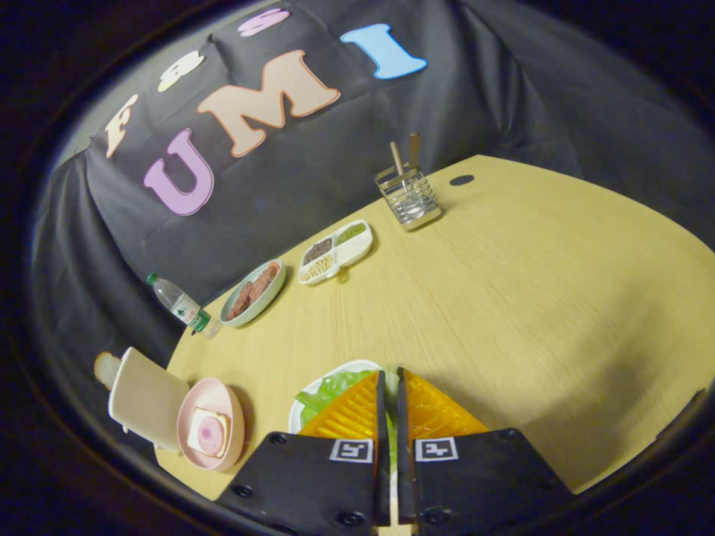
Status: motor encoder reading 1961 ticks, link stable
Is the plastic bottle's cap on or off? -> On
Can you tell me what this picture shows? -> A gripper with orange fingers reaches over a light wooden table set with dishes of food, a bottle and a metal utensil holder, in front of a dark cloth backdrop with colourful letters.
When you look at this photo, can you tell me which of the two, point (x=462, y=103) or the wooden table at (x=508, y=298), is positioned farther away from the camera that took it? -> point (x=462, y=103)
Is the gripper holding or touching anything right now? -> Its orange fingers are closed over a white dish of green leaves, but I can't tell whether they are gripping anything.
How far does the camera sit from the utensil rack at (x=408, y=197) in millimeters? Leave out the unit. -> 383
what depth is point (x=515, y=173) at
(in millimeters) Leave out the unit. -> 379
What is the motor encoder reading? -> The motor encoder reads 1961 ticks.
